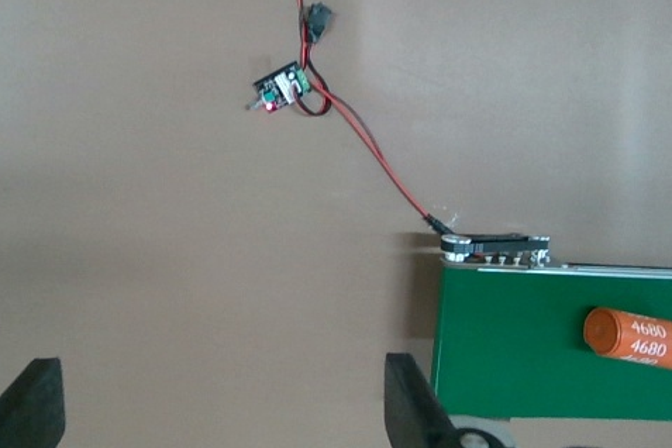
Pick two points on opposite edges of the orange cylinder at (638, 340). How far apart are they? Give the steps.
Actual size ≈ 4.2 cm
Edge pixels: (634, 361), (643, 316)
Size in the image = √((643 - 634)² + (361 - 316)²) = 46 px
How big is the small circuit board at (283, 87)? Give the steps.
Actual size ≈ 5.5 cm
Edge pixels: (257, 100), (306, 76)
Size in the image = √((306 - 257)² + (100 - 76)²) = 55 px
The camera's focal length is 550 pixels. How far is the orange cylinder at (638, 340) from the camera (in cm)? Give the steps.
Depth = focal length · actual size / size in the image = 550 · 4.2 / 46 = 50.2 cm
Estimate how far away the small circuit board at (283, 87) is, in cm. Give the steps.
Depth = focal length · actual size / size in the image = 550 · 5.5 / 55 = 55.0 cm
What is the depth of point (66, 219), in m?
0.559
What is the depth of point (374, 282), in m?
0.587
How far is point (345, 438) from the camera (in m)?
0.602
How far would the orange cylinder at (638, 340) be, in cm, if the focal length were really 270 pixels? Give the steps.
Depth = focal length · actual size / size in the image = 270 · 4.2 / 46 = 24.7 cm
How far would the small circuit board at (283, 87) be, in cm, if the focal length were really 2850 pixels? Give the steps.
Depth = focal length · actual size / size in the image = 2850 · 5.5 / 55 = 285.0 cm
